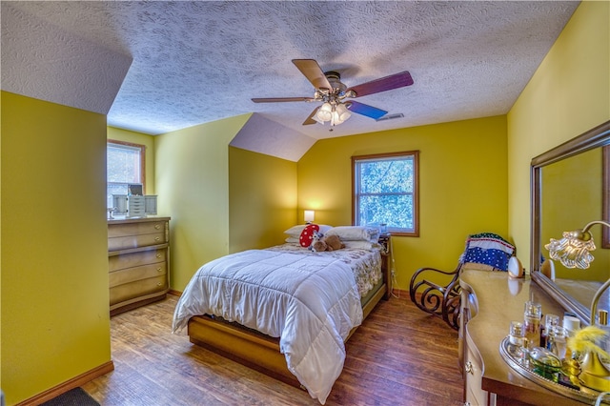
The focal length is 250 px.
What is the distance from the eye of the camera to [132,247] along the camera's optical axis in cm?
344

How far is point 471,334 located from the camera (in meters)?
1.12

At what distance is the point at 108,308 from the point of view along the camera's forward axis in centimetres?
220

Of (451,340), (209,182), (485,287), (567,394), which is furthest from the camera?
(209,182)

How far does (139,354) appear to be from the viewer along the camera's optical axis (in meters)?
2.39

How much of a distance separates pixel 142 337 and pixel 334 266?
2160 mm

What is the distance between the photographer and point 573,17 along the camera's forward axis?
1483 mm

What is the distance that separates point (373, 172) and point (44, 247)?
394cm

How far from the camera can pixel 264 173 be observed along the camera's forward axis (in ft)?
13.6

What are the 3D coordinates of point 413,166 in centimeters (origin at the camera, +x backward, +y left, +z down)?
(-389, -165, -56)

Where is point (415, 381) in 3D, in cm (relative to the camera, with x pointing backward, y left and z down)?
(-201, -87, 141)

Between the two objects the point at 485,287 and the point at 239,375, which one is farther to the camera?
the point at 239,375

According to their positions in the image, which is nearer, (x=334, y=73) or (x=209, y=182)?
(x=334, y=73)

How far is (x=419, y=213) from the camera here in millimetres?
3818

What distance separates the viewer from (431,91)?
2.62 m

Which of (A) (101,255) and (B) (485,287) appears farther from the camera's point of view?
(A) (101,255)

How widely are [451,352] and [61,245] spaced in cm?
344

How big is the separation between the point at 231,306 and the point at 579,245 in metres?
2.25

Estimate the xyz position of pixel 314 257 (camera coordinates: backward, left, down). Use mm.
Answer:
(-2836, -101, 610)

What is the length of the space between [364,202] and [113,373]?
3.68 m

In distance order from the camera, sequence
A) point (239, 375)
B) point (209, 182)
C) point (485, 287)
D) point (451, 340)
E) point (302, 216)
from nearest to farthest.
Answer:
point (485, 287) < point (239, 375) < point (451, 340) < point (209, 182) < point (302, 216)

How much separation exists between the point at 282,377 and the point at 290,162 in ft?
11.4

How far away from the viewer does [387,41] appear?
5.85 feet
